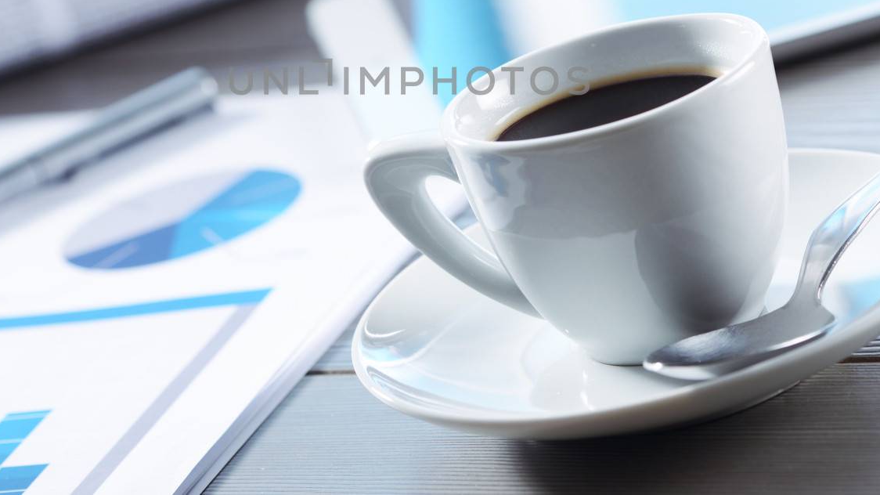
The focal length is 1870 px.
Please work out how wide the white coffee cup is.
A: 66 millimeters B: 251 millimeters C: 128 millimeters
A
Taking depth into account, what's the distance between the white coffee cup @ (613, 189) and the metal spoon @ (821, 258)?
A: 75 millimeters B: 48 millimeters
B
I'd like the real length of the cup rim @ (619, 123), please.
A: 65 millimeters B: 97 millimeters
A
